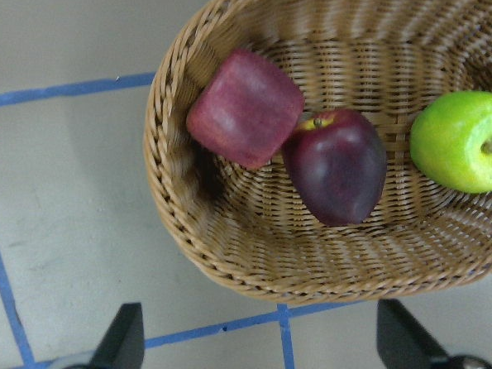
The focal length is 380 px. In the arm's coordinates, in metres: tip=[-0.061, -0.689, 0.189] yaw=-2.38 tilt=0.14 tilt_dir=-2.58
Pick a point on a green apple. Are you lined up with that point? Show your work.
Green apple: at (451, 141)
Where the gripper would land: (217, 215)
Offset right in the image: about 0.172 m
Offset up in the image: about 0.059 m
Image right, in the arm's axes = (cos(yaw), sin(yaw)) = (cos(-2.38), sin(-2.38)) = (-0.724, -0.690)
Image up, in the arm's axes = (-sin(yaw), cos(yaw)) = (0.690, -0.724)
Move = offset right * image right + offset up * image up = 0.172 * (-0.724, -0.690) + 0.059 * (0.690, -0.724) = (-0.084, -0.161) m
Goal = tip + move = (-0.061, -0.689) + (-0.084, -0.161) = (-0.145, -0.850) m
Distance to move = sqrt((-0.084)^2 + (-0.161)^2) = 0.182 m
Lined up (within 0.02 m)? 0.182 >= 0.02, so no
